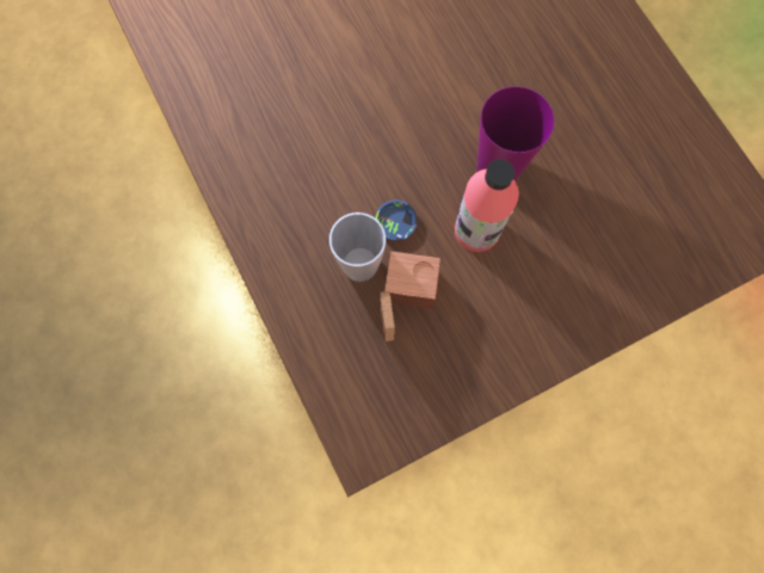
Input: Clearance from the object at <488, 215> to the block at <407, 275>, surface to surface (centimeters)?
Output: 5 cm.
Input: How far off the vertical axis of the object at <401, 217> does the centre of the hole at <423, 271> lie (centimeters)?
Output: 9 cm.
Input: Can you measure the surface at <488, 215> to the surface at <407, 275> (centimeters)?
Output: 13 cm.
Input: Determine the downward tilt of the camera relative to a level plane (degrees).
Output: 75 degrees.
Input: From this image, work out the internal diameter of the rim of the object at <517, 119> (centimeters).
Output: 8 cm.
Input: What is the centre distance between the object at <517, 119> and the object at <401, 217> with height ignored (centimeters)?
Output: 16 cm.
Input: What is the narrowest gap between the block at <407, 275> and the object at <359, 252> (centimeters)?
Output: 1 cm.
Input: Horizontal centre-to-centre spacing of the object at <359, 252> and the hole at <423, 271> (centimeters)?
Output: 8 cm.
